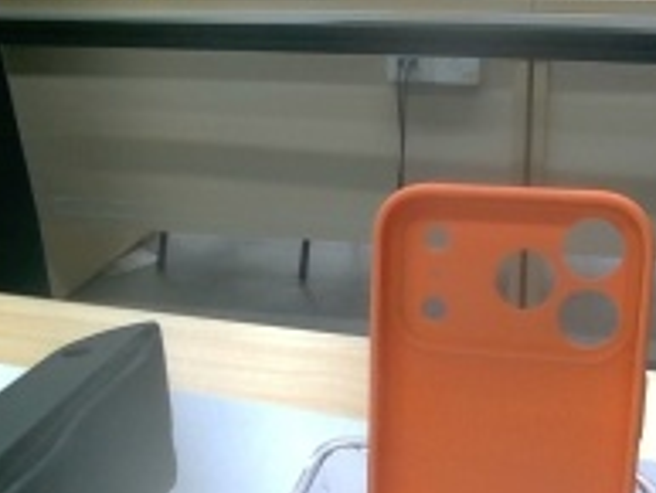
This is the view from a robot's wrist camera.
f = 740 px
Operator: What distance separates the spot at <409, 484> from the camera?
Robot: ~21.1 cm
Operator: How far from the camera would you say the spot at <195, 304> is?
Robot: ~195.2 cm
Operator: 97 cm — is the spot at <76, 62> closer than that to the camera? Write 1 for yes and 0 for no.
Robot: 0
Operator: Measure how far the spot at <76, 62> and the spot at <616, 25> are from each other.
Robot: ~110.4 cm
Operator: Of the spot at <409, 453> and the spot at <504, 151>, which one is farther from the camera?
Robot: the spot at <504, 151>
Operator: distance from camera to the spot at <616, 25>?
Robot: ~91.4 cm
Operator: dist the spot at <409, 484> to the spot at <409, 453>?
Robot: ~0.9 cm
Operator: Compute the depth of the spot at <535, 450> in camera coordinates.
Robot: ~19.8 cm
